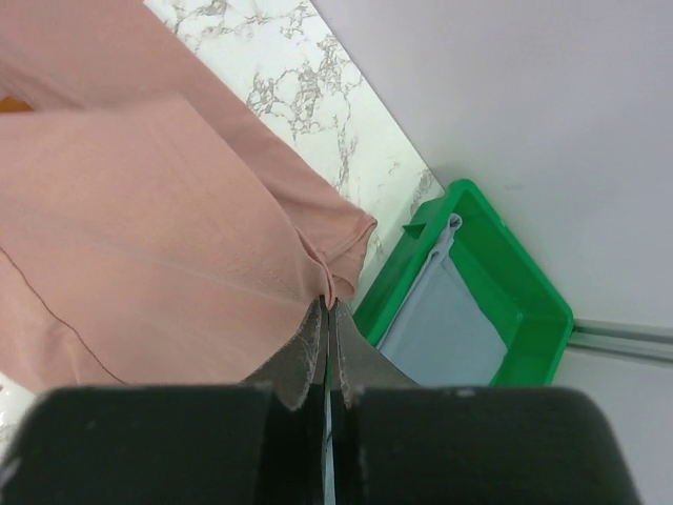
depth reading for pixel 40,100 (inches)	11
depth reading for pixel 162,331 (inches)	11
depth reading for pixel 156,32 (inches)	12
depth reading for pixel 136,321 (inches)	11
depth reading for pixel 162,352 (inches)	11
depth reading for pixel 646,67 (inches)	10
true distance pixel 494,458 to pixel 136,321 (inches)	11
